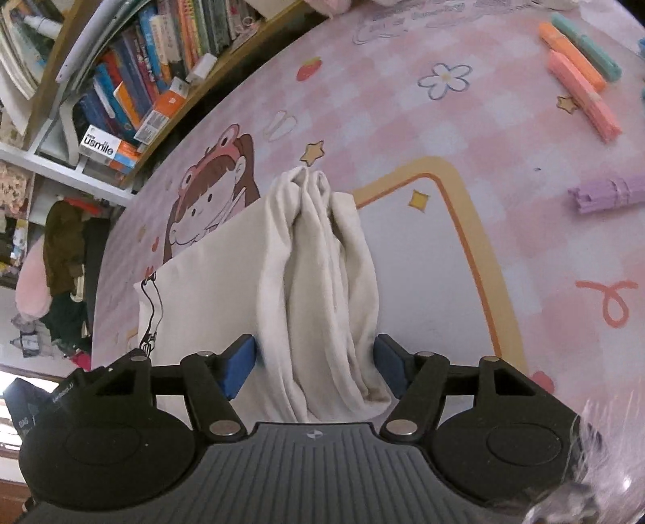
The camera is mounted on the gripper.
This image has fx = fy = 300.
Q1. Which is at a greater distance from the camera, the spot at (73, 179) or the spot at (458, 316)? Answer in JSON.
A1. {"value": "spot at (73, 179)"}

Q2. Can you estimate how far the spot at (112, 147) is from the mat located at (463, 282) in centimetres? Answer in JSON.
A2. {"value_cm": 67.6}

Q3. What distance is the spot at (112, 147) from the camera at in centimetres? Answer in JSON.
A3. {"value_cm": 50.2}

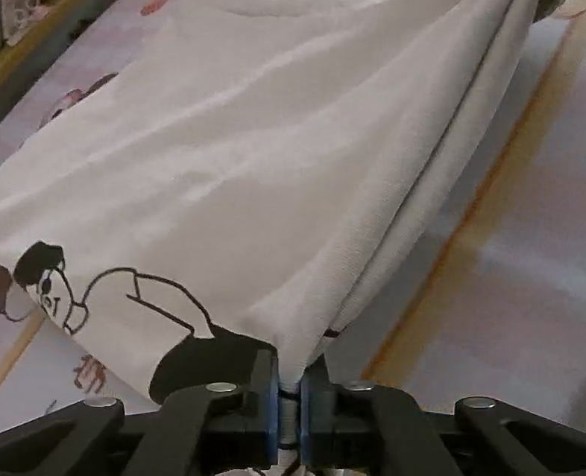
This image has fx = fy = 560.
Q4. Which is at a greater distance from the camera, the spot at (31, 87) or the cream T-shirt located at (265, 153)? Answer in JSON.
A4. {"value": "spot at (31, 87)"}

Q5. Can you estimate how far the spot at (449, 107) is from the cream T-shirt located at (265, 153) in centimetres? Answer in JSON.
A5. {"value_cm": 9.2}

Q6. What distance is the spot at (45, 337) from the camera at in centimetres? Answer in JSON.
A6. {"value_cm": 28.5}

